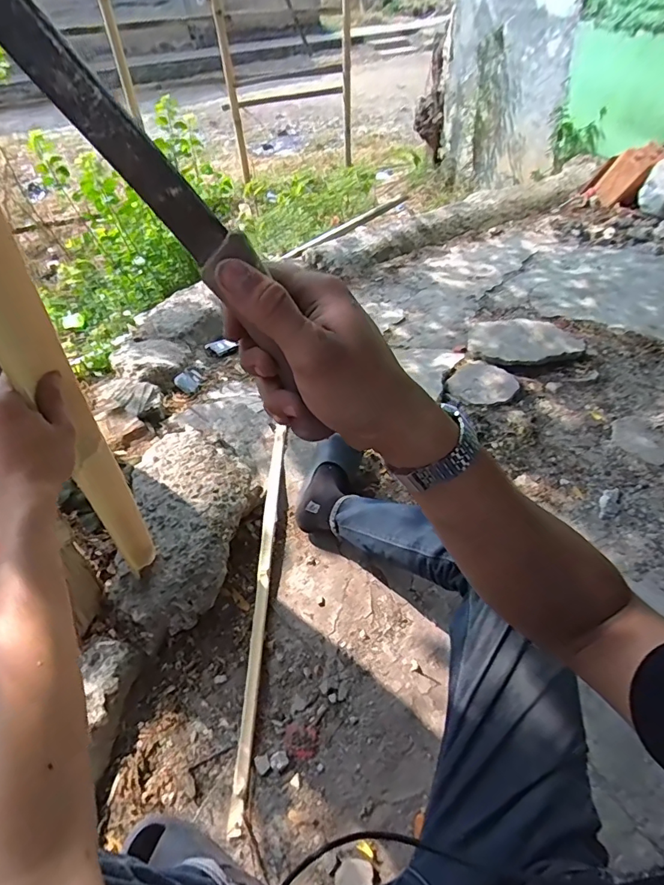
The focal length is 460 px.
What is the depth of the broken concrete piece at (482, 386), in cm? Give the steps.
Edge pixels: (446, 384), (520, 384)
True span ≈ 22.6 cm
Apparent span = 520 - 446 = 74 px
Depth = focal length × true span / apparent span = 460 × 22.6 / 74 = 140.5 cm
